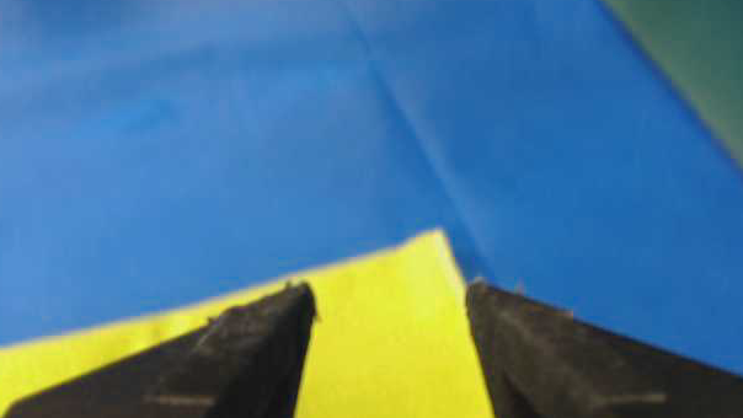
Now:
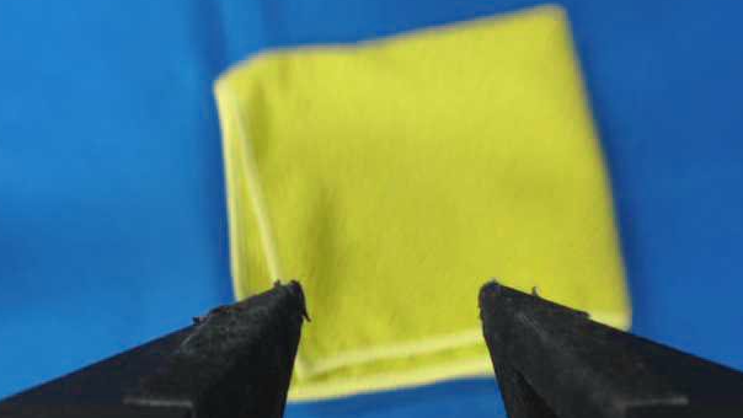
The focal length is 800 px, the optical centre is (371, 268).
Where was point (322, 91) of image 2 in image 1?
[24, 355]
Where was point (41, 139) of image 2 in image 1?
out of view
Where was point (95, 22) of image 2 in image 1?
out of view
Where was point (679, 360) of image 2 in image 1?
on the gripper
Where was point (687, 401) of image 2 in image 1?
on the gripper
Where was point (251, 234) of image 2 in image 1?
out of view
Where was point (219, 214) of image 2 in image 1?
out of view
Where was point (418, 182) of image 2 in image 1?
out of view
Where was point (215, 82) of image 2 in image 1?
out of view
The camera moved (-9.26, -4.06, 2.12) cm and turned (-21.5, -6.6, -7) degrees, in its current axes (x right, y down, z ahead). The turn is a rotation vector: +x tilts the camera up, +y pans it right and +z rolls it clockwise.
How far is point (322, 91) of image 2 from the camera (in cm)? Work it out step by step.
In image 1: (24, 355)
Lens distortion: small
Corrected for the turn = (24, 355) rotated by (21.5, 6.6, 7) degrees = (129, 14)
Disparity in x = 129 - 322 = -193 px
Pixels from centre = 129 - 371 = -242 px
Depth = (focal length * move right - pixels from centre * move ahead) / disparity = (800 * (-9.26) - (-242) * 2.12) / (-193) = (-7408 - (-513.04)) / (-193) = -6894.96 / (-193) = 35.7 cm
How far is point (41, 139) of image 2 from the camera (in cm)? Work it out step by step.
In image 1: out of view, so can't triangulate
Depth by eye: about 37.8 cm
